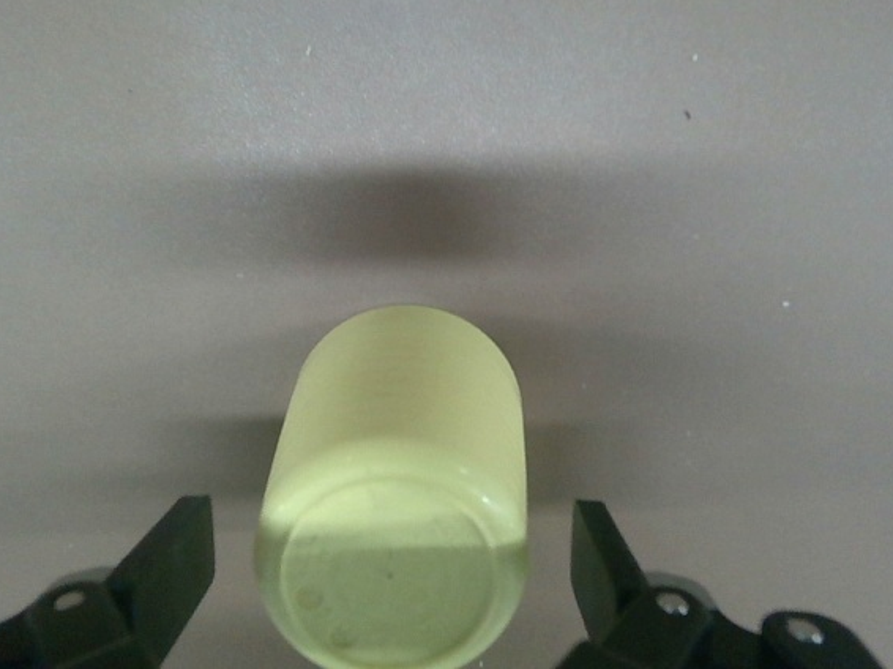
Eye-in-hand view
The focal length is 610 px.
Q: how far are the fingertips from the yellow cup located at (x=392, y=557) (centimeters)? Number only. 4.5
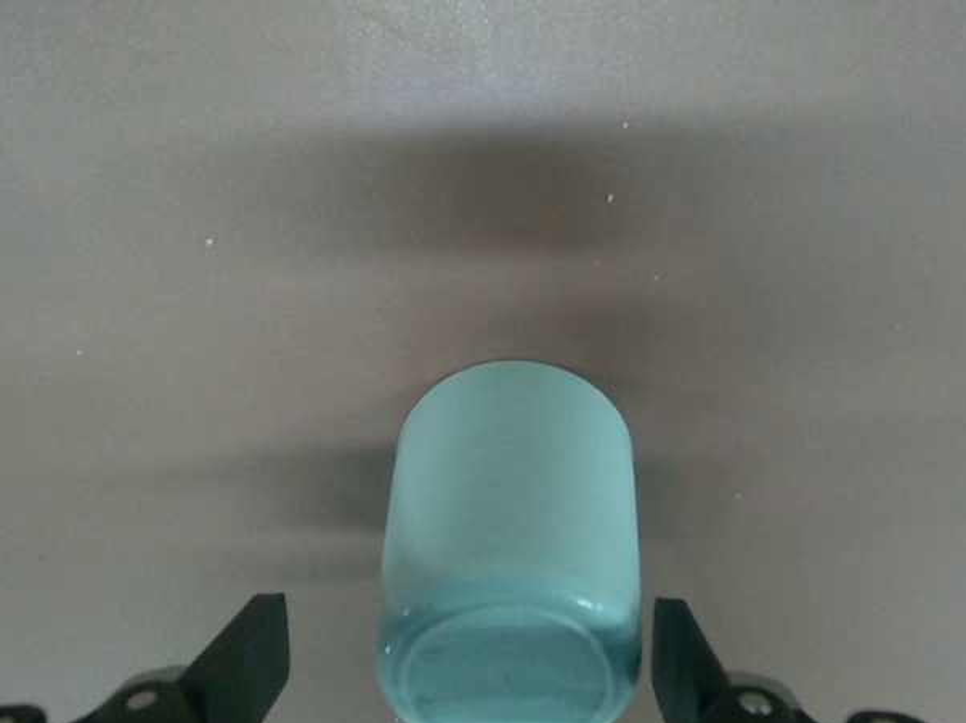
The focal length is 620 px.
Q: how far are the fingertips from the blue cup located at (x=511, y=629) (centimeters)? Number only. 4.8
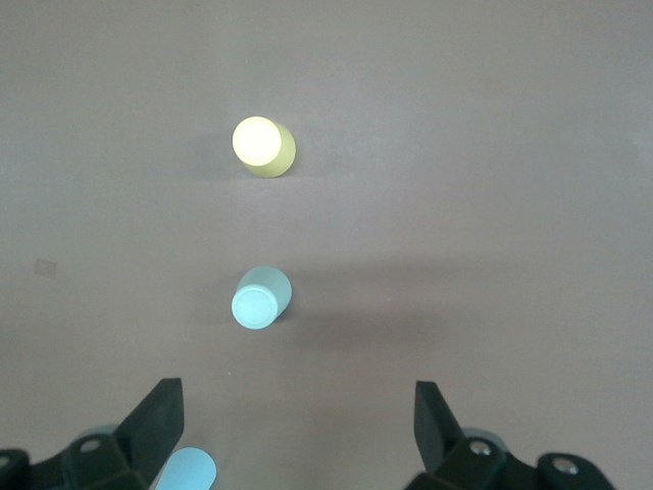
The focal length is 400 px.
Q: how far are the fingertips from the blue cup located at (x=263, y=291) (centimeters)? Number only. 31.9
